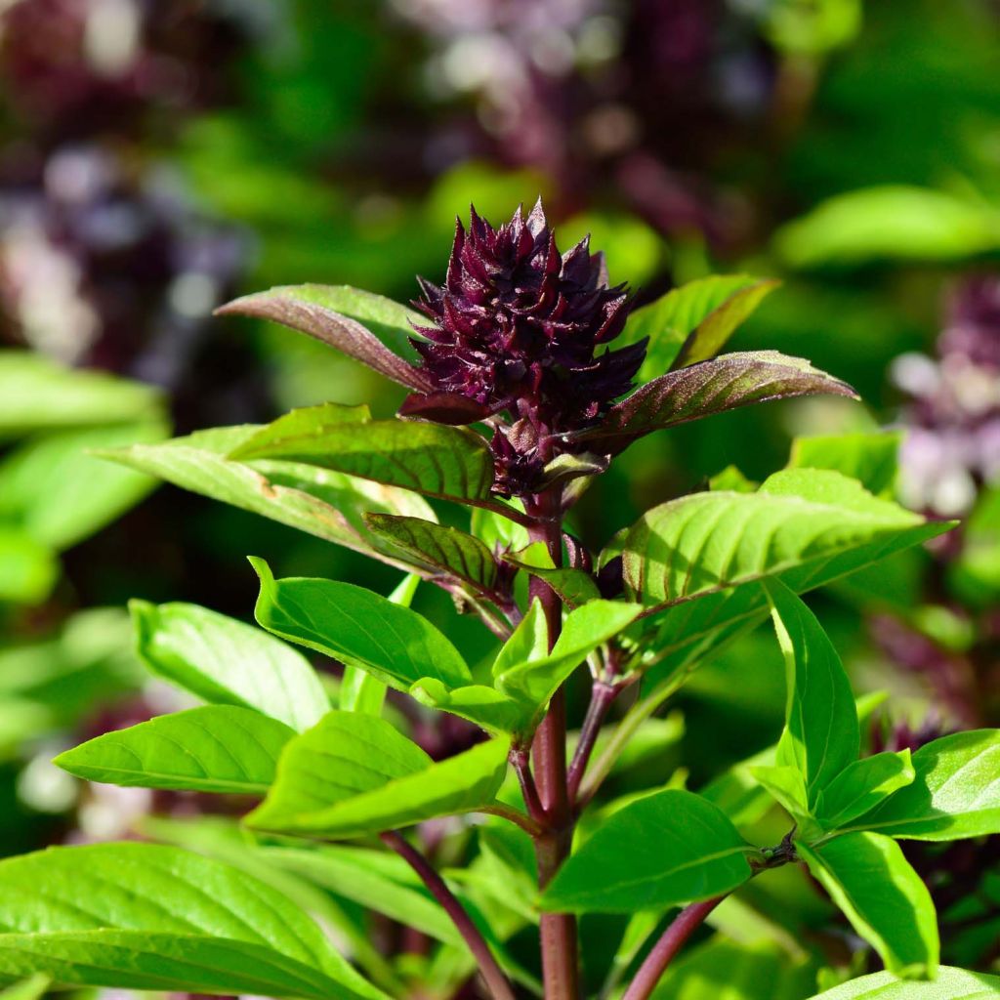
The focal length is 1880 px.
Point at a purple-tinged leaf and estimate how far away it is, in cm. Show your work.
Pixel: (711, 393)
Endpoints: (577, 435), (845, 383)
Size in pixels = √((845 − 577)² + (435 − 383)²) = 273 px
True size ≈ 3.1 cm
Distance = focal length × true size / size in pixels = 1880 × 3.1 / 273 = 21.3 cm
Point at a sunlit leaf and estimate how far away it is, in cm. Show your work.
Pixel: (187, 751)
Endpoints: (53, 761), (293, 735)
Size in pixels = √((293 − 53)² + (761 − 735)²) = 241 px
True size ≈ 2.9 cm
Distance = focal length × true size / size in pixels = 1880 × 2.9 / 241 = 22.6 cm
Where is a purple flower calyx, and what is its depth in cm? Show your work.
Pixel: (523, 343)
Endpoints: (517, 211), (529, 493)
Size in pixels = √((529 − 517)² + (493 − 211)²) = 282 px
True size ≈ 3.4 cm
Distance = focal length × true size / size in pixels = 1880 × 3.4 / 282 = 22.7 cm
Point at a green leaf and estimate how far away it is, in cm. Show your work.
Pixel: (277, 487)
Endpoints: (106, 451), (433, 517)
Size in pixels = √((433 − 106)² + (517 − 451)²) = 334 px
True size ≈ 4.3 cm
Distance = focal length × true size / size in pixels = 1880 × 4.3 / 334 = 24.2 cm
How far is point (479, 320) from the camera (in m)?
0.223
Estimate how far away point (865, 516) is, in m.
0.191
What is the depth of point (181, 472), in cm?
24.3
